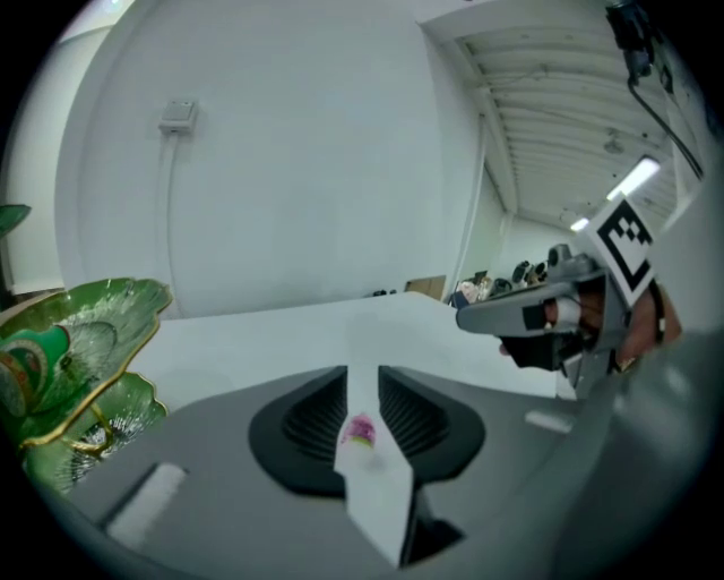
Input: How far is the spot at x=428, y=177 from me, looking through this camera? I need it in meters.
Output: roughly 0.832 m
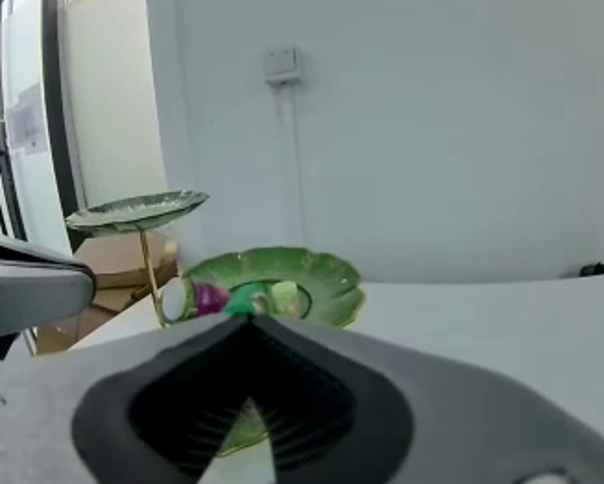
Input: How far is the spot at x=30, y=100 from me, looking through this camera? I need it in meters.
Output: roughly 1.006 m
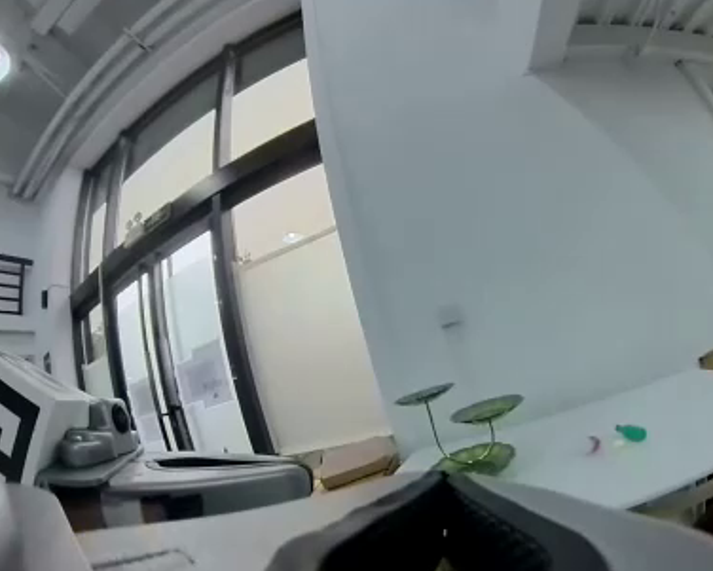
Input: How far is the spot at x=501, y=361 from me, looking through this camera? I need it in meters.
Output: roughly 0.999 m
